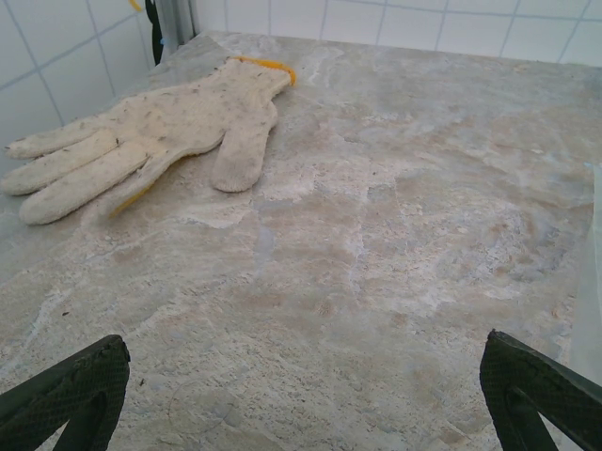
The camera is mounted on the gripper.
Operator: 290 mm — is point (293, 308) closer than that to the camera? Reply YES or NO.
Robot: YES
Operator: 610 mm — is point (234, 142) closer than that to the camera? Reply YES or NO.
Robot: YES
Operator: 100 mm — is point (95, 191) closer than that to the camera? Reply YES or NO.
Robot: NO
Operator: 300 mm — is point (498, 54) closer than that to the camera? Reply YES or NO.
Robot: NO
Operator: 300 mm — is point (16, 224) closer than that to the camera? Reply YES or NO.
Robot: YES
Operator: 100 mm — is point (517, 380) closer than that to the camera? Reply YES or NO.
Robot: YES
